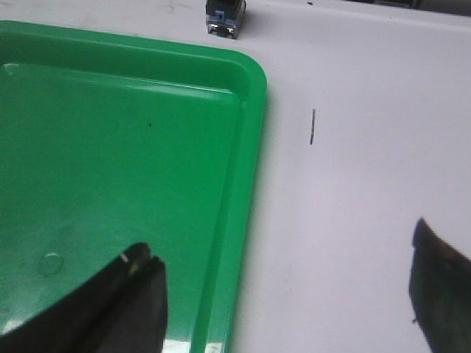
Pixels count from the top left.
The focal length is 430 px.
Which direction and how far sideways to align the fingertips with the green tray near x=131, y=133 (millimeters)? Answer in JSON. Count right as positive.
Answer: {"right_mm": -126}
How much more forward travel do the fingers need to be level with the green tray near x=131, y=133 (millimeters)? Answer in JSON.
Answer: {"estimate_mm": 243}
